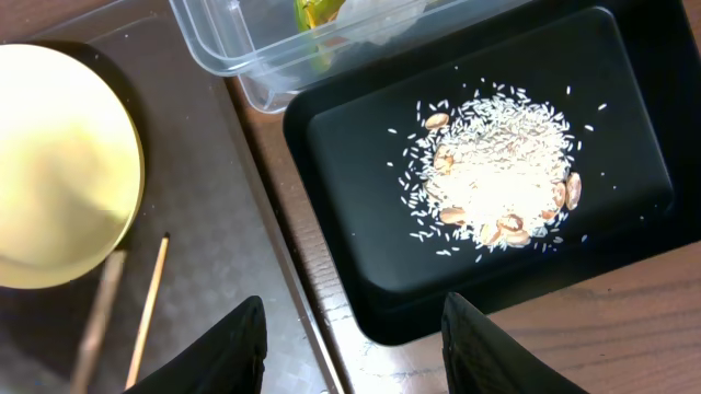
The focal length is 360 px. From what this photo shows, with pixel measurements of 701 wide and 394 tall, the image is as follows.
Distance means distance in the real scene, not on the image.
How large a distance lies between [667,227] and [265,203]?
0.308 metres

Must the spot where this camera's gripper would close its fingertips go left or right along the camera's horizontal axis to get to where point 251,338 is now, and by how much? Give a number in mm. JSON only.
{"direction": "left", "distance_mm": 22}

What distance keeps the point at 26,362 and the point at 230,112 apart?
275 mm

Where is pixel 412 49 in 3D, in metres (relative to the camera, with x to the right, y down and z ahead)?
(0.046, -0.103, 0.250)

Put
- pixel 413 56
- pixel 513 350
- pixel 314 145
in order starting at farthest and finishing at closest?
1. pixel 314 145
2. pixel 413 56
3. pixel 513 350

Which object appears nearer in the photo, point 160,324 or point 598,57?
point 598,57

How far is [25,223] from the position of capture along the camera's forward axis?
0.290m

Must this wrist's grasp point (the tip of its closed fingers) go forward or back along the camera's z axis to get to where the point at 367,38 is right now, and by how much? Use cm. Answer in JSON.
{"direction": "forward", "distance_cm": 12.0}

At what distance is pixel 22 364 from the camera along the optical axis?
299 mm

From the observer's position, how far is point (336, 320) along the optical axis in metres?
0.289

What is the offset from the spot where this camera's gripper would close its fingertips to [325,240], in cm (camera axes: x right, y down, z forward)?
(-1.5, -0.4, 15.4)

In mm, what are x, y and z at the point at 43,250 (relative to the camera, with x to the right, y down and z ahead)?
(-251, 45, 290)

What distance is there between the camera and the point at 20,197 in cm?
28.8

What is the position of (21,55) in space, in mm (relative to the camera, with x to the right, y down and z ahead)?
(-247, -106, 268)

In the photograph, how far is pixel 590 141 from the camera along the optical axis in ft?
0.886

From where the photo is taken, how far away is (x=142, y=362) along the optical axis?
0.966 feet

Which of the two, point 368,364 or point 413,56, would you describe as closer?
point 413,56

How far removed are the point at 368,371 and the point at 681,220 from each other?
0.268 metres

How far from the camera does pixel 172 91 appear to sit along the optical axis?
28.1 centimetres

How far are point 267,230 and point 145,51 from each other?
0.173 meters

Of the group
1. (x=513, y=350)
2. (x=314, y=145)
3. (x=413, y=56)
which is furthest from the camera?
(x=314, y=145)

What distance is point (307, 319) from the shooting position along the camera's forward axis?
0.939 ft

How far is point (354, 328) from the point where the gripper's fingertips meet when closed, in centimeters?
20.8

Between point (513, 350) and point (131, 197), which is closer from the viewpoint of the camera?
point (513, 350)

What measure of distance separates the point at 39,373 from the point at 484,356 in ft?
1.273

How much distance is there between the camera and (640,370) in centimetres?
28.2

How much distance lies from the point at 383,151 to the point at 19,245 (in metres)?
0.308
